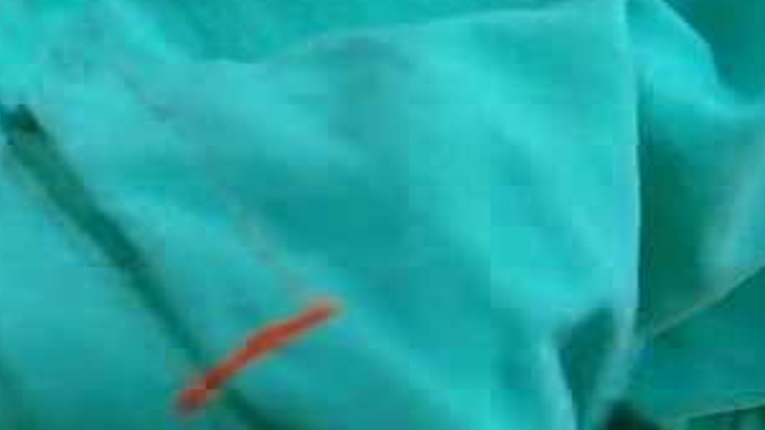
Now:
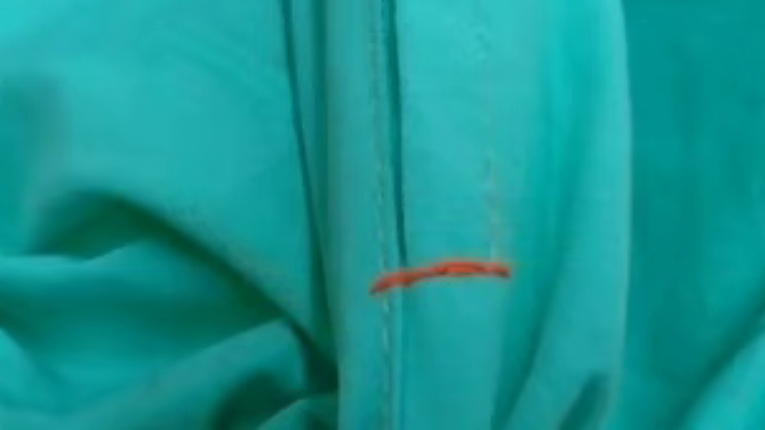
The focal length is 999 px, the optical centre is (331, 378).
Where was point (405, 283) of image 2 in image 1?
moved
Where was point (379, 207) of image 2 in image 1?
moved
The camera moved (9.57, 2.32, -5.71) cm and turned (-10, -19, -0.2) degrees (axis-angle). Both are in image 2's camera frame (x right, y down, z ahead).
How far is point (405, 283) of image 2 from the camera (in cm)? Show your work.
In image 1: it moved, so can't triangulate
Depth by eye ≈ 6.9 cm
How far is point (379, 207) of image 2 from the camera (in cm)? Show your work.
In image 1: it moved, so can't triangulate
Depth by eye ≈ 7.1 cm
